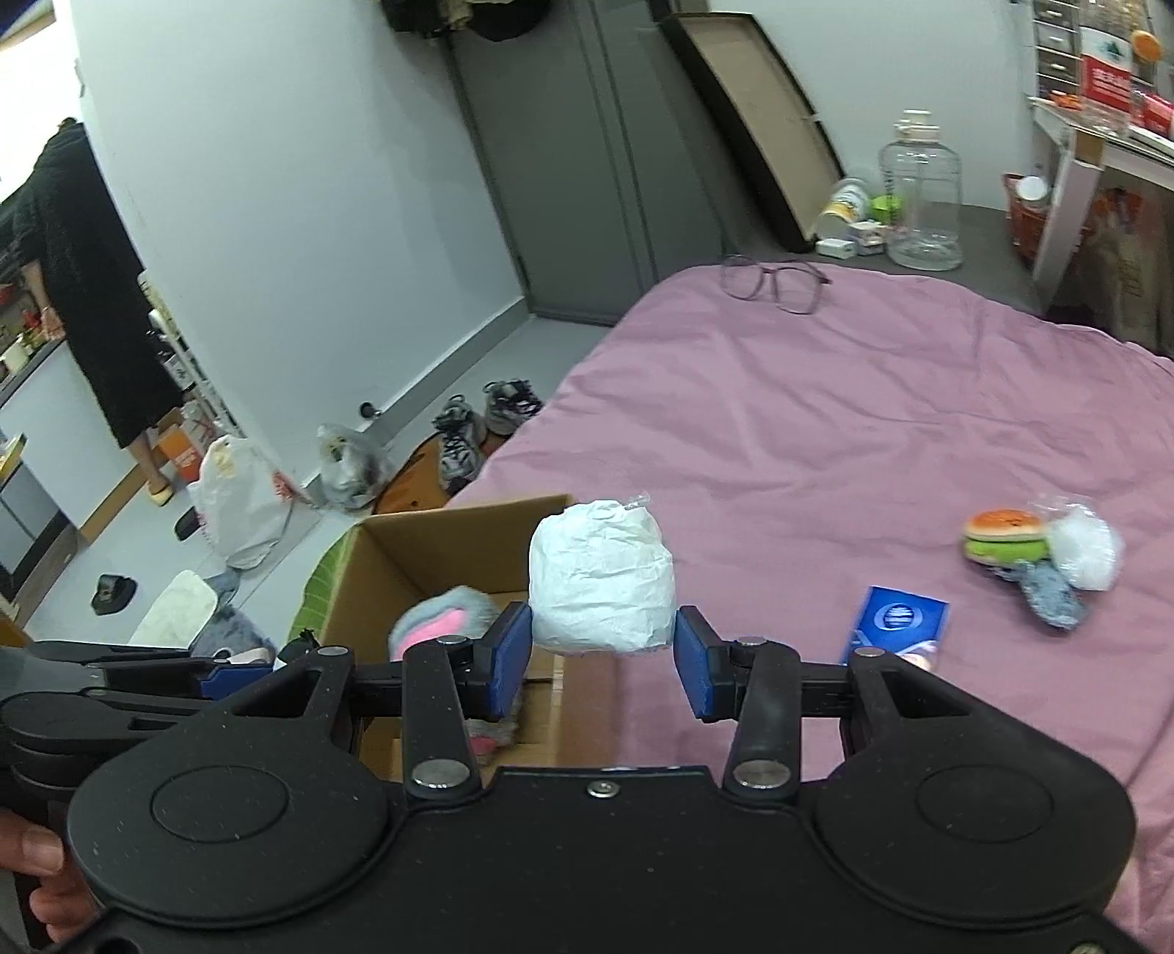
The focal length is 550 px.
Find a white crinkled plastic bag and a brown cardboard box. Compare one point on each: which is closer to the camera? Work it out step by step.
White crinkled plastic bag: at (601, 564), depth ≈ 13.8 cm
Brown cardboard box: at (401, 561), depth ≈ 37.0 cm
Depths: 13.8 < 37.0
Closer to the camera: white crinkled plastic bag
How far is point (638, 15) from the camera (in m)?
0.847
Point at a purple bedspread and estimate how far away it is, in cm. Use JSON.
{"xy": [813, 461], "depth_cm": 40.6}
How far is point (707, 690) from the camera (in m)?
0.096
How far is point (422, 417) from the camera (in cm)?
146.2
